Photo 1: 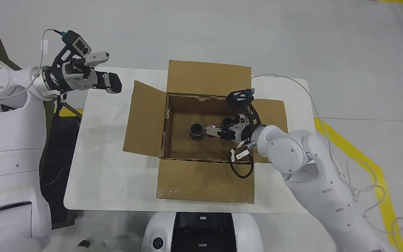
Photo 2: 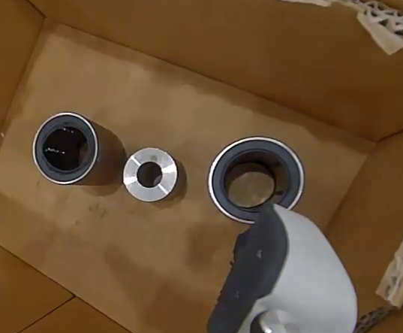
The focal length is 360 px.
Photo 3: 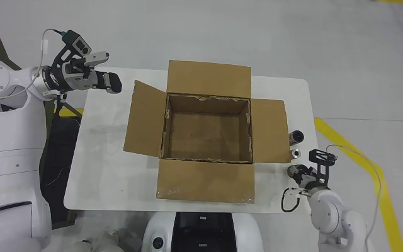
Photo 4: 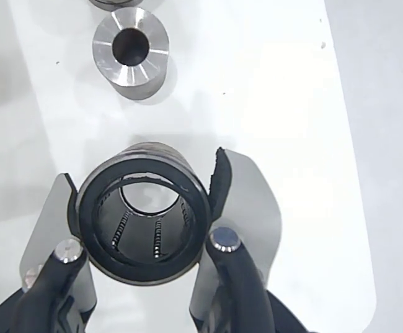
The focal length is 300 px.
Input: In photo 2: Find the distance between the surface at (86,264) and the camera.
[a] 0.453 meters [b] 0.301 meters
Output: [b] 0.301 meters
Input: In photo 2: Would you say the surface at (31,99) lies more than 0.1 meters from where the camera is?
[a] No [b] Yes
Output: [b] Yes
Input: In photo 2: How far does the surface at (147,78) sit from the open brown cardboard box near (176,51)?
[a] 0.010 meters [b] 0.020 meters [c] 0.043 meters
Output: [c] 0.043 meters
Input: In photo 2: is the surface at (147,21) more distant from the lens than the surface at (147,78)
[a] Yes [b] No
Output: [b] No
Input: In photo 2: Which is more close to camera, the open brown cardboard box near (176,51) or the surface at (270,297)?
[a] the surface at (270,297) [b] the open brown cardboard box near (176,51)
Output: [a] the surface at (270,297)
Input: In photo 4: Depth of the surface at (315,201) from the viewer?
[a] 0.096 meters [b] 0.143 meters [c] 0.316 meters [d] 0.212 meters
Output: [d] 0.212 meters
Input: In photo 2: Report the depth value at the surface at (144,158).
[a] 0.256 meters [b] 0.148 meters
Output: [a] 0.256 meters
